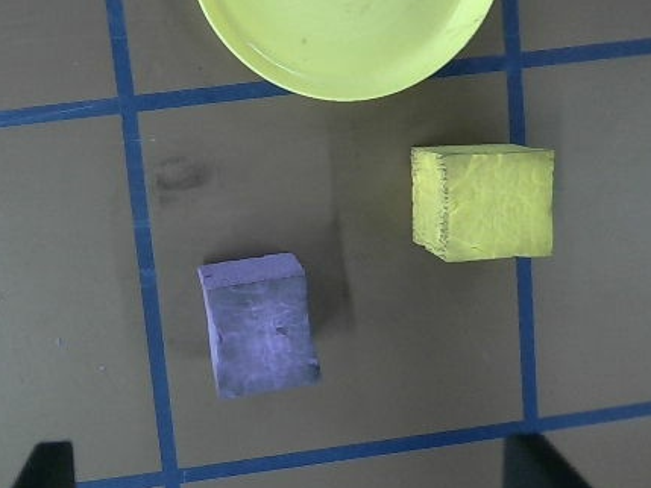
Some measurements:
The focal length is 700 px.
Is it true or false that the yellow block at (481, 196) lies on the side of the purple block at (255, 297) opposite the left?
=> True.
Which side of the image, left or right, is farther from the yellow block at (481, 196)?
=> Left.
